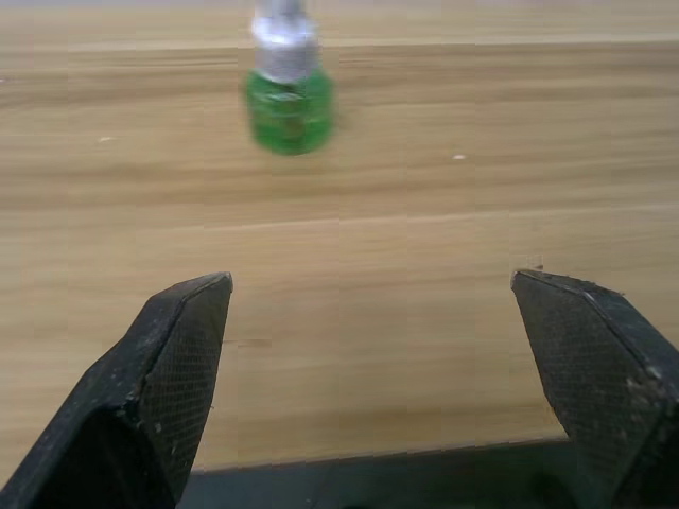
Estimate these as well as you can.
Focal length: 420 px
Input: How far is the surface at (567, 294) from where the picture was taken? Answer in centimeters.
Output: Approximately 8.0 cm.
Input: Say the depth of the surface at (566, 328). Answer in centimeters.
Output: Roughly 7.9 cm.
Input: How far away does the surface at (318, 136) sit from the point where this was shot? Answer in centimeters.
Output: About 23.8 cm from the camera.
Input: I need to know which is nearer the camera, the surface at (277, 85) or the surface at (623, 438).
Output: Pretty sure it's the surface at (623, 438).
Input: Give me the range from the camera to the surface at (108, 376). Answer in centimeters.
Output: 6.1 cm or so.
Input: How far apart, point to point, are the surface at (151, 491) and the surface at (567, 294)? Answer in centimeters.
Output: They're about 8.0 cm apart.
